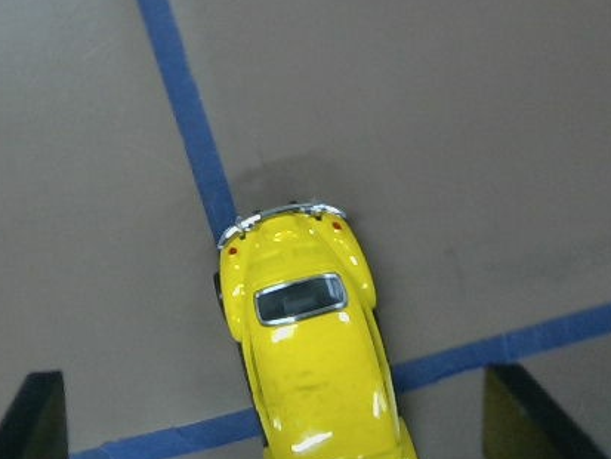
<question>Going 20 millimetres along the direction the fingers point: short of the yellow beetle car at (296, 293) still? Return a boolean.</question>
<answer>true</answer>
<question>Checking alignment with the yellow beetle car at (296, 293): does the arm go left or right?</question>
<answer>right</answer>
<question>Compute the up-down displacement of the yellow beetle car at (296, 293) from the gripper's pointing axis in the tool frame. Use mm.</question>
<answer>7 millimetres up</answer>
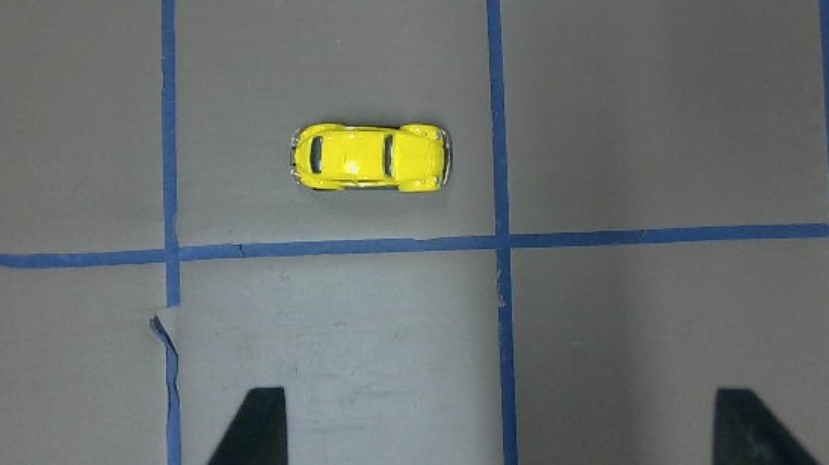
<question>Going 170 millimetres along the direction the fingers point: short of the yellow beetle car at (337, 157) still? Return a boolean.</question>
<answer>true</answer>
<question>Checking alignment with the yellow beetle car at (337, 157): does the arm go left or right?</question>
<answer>left</answer>
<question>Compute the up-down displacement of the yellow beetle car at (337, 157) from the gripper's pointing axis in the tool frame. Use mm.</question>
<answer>19 millimetres up</answer>
